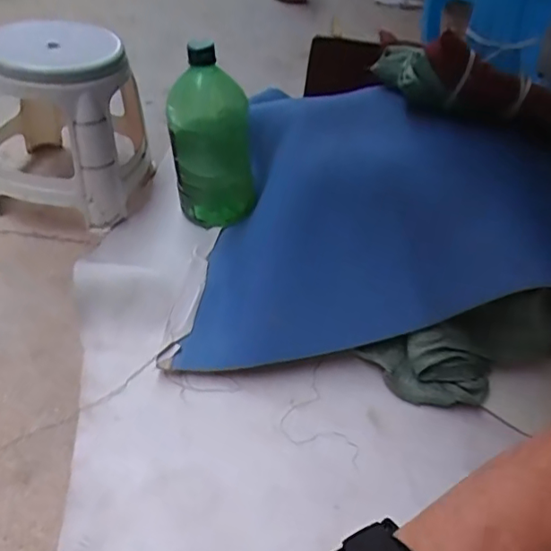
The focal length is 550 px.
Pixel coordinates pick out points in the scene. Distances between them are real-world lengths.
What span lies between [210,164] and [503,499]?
3.215 feet

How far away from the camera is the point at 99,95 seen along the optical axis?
101.3 centimetres

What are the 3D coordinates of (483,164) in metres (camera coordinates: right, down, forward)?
(0.312, -0.167, 0.827)

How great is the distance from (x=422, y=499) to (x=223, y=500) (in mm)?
278

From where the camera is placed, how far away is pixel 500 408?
0.886 metres

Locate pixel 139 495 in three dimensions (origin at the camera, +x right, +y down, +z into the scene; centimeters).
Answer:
(-17.2, 27.8, 69.7)

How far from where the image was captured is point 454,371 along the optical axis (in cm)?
86.8

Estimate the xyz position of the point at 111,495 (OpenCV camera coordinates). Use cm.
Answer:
(-20.7, 27.7, 69.8)

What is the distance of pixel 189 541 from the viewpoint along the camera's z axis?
65.9 cm

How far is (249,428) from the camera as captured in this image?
0.814 metres

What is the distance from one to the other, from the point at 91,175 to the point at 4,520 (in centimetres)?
64.5

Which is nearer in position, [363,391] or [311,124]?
[363,391]

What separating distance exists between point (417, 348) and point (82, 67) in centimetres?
83.2

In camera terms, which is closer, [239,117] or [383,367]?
[383,367]

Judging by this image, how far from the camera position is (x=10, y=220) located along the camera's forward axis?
1.160m

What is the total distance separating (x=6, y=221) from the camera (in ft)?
3.807

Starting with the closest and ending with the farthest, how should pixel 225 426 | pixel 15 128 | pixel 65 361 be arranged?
1. pixel 225 426
2. pixel 65 361
3. pixel 15 128

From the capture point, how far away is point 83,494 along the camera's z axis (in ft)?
2.305

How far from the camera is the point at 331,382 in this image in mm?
880

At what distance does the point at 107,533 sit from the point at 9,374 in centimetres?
33.1

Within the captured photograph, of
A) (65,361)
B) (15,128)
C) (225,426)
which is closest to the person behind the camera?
(225,426)

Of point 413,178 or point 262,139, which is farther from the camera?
point 262,139

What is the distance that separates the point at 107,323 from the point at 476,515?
30.34 inches
